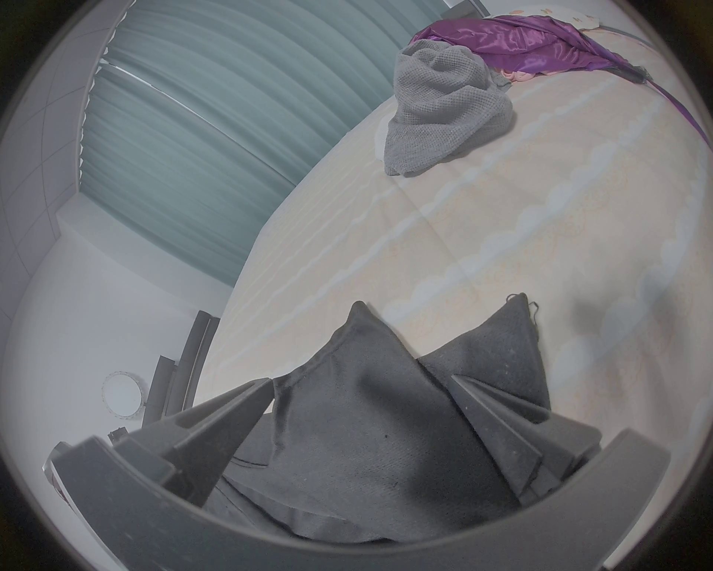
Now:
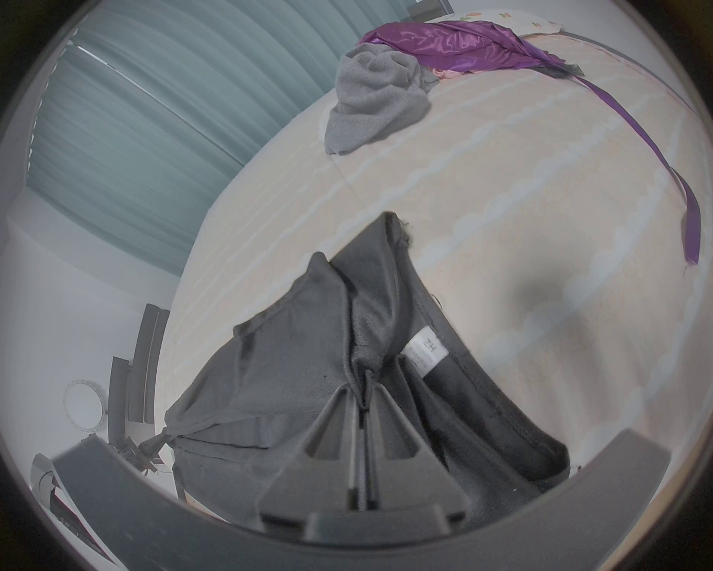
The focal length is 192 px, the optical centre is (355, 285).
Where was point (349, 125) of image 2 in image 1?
[416, 139]
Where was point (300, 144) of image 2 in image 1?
[353, 163]
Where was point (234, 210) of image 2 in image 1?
[283, 233]
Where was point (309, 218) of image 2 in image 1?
[371, 263]
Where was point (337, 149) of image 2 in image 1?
[401, 170]
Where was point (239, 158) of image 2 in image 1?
[290, 179]
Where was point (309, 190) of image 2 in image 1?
[369, 221]
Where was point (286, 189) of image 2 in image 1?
[340, 216]
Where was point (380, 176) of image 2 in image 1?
[473, 211]
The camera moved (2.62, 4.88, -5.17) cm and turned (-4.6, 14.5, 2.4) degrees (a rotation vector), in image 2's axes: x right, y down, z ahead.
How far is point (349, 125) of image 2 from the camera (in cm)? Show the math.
Same point in image 1: (416, 139)
Lens distortion: too large to triangulate
Depth by eye ~ 23.2 cm
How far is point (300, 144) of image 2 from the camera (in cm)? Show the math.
Same point in image 1: (353, 163)
Lens distortion: too large to triangulate
Depth by eye ~ 42.2 cm
